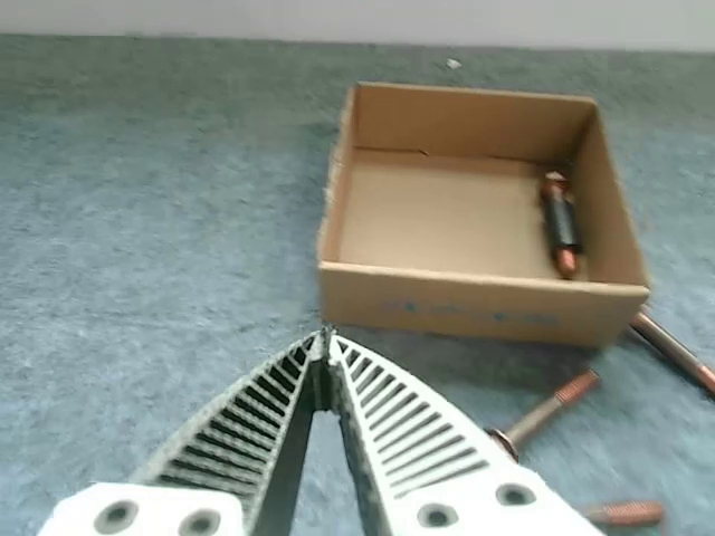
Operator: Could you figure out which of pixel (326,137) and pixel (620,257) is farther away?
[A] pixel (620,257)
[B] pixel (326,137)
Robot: [B] pixel (326,137)
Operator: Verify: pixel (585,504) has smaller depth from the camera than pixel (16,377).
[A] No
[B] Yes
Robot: [B] Yes
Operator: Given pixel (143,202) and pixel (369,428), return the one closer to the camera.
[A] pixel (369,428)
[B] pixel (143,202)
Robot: [A] pixel (369,428)
